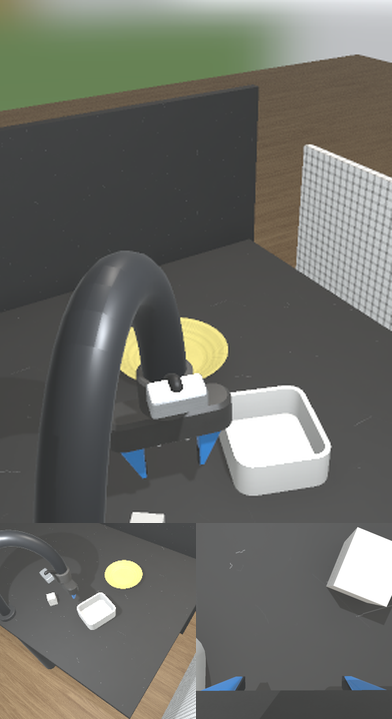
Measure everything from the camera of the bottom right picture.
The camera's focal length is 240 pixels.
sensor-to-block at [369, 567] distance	15.1 cm
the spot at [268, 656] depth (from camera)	21.0 cm
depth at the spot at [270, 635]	20.7 cm
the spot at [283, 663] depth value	21.0 cm
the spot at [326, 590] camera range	20.1 cm
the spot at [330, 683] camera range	21.1 cm
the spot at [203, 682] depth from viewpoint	21.0 cm
